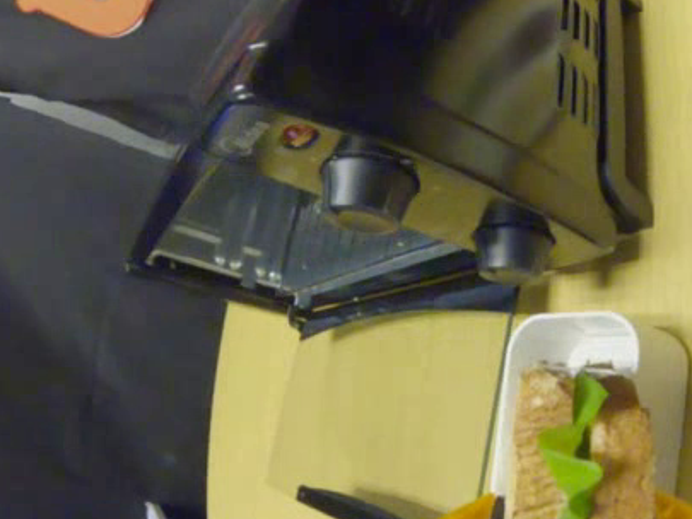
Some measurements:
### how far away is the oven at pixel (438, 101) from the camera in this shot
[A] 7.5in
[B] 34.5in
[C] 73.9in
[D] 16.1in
A

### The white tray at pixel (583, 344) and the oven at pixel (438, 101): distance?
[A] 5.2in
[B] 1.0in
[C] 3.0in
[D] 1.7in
A

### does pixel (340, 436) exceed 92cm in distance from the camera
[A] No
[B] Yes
A

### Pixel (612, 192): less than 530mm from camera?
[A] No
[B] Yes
B

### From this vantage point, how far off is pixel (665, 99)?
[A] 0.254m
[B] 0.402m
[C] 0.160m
A

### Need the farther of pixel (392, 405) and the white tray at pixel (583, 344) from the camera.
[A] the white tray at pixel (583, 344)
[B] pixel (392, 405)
B

